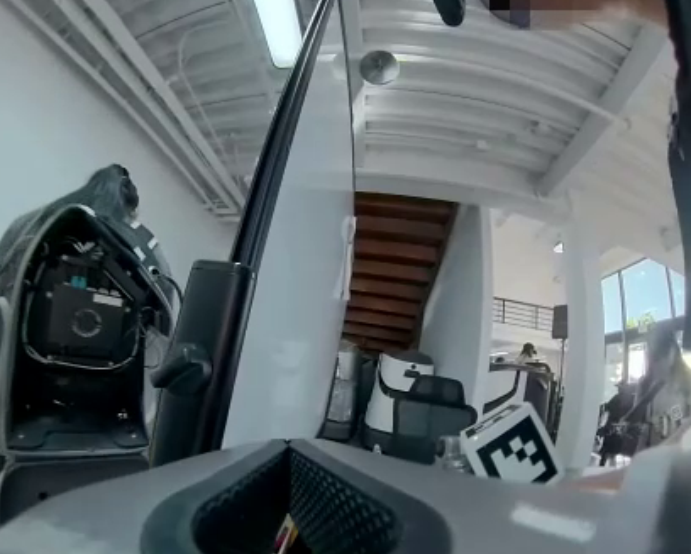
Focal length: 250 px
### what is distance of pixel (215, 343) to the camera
In camera coordinates, pixel (215, 343) has a depth of 0.3 feet.

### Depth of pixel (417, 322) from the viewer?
From the viewpoint of this photo, pixel (417, 322) is 10.9 feet away.

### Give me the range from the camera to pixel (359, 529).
The picture puts pixel (359, 529) at a depth of 0.2 feet.

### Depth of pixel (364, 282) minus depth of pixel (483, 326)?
Taking pixel (483, 326) as the reference, pixel (364, 282) is farther away by 3.9 feet.

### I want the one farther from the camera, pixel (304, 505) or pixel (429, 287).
Comparing how far pixel (304, 505) and pixel (429, 287) are from the camera, the farther is pixel (429, 287).

